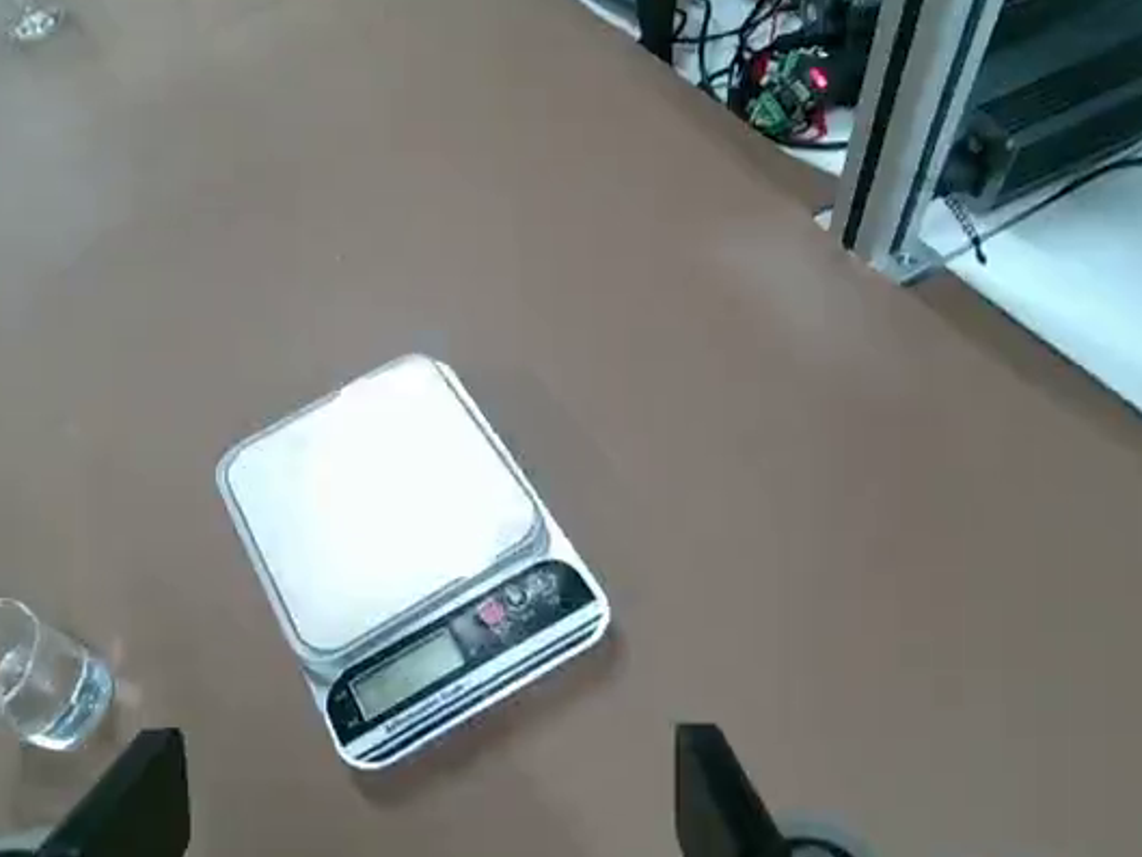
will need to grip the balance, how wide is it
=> About 5.6 inches
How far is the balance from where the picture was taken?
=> About 16.6 inches
